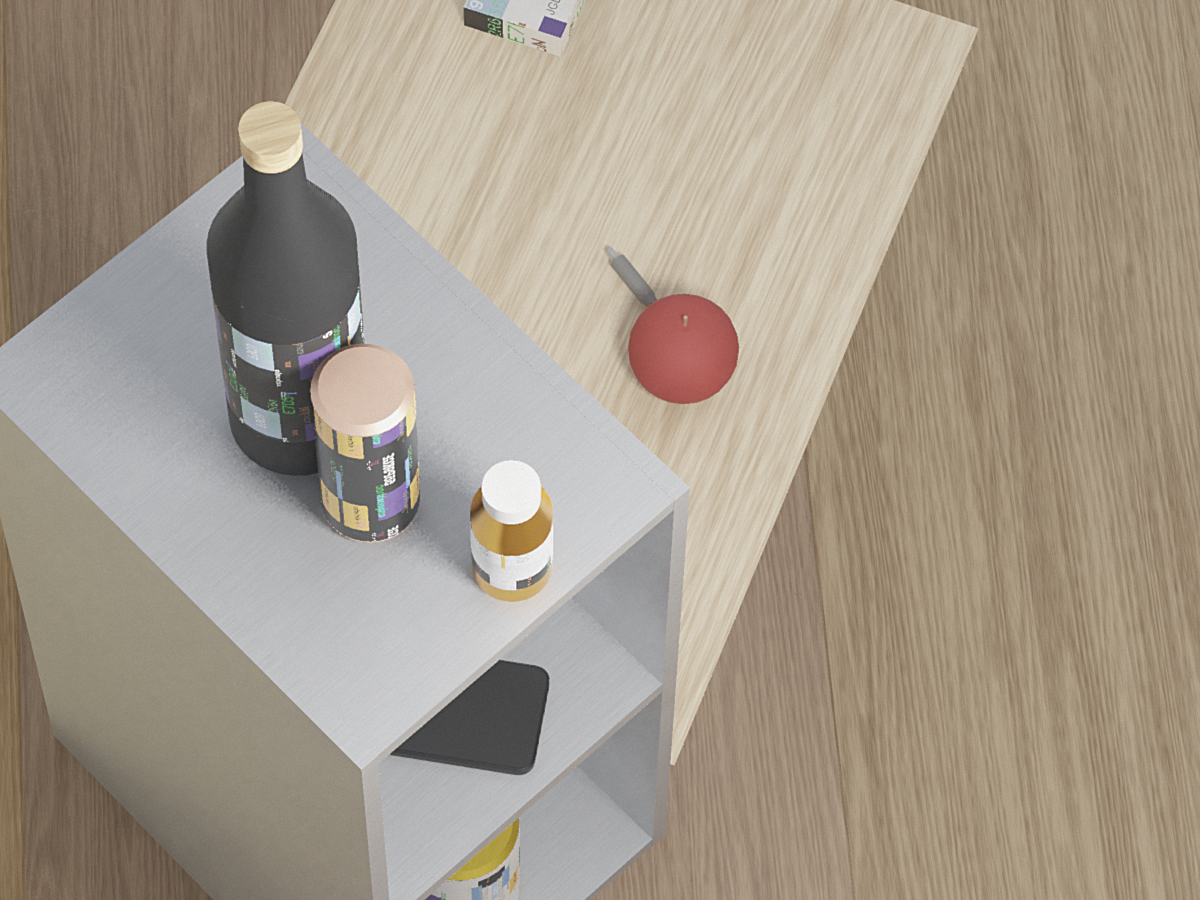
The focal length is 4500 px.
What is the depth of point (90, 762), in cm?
285.8
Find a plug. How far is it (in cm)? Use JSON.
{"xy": [631, 277], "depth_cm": 303.4}
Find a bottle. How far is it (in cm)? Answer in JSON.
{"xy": [280, 291], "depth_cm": 224.3}
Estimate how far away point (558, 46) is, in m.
3.11
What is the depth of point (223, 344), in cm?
232.4
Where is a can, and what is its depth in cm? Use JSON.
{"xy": [366, 442], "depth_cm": 229.0}
